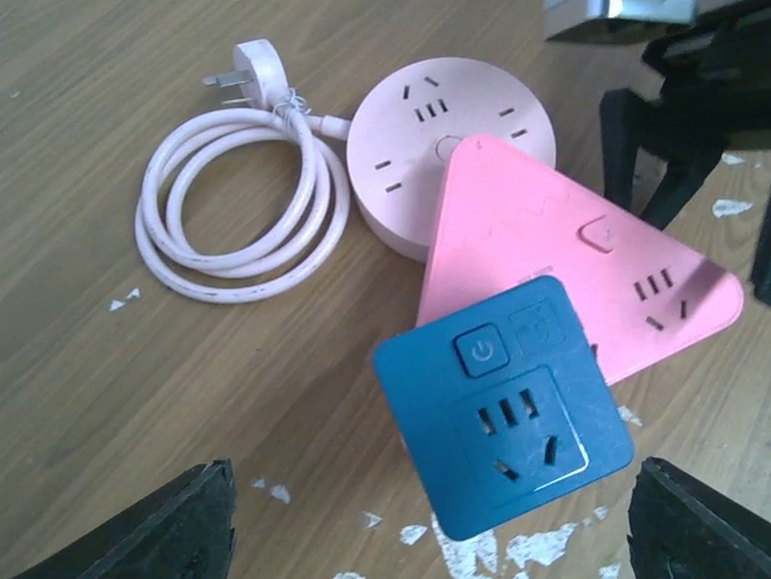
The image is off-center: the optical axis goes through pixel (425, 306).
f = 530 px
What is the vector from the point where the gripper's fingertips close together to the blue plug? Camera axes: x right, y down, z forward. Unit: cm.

(2.2, -0.3, 5.0)

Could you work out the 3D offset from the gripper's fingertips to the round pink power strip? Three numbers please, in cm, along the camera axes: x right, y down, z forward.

(0.5, -13.4, 16.0)

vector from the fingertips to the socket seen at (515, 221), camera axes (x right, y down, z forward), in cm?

(3.5, -6.8, 11.6)

